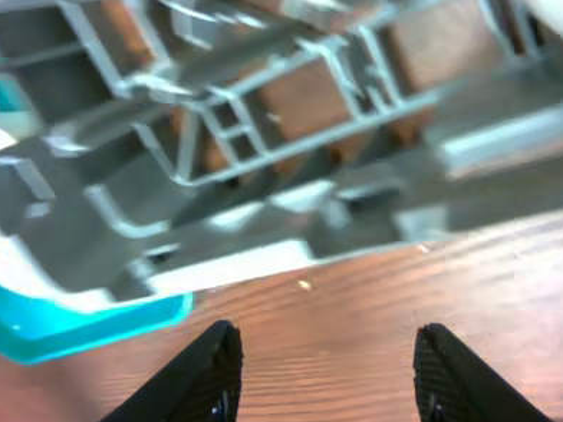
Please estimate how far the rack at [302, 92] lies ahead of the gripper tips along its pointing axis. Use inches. 6
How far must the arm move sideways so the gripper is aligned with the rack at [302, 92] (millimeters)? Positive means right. -12
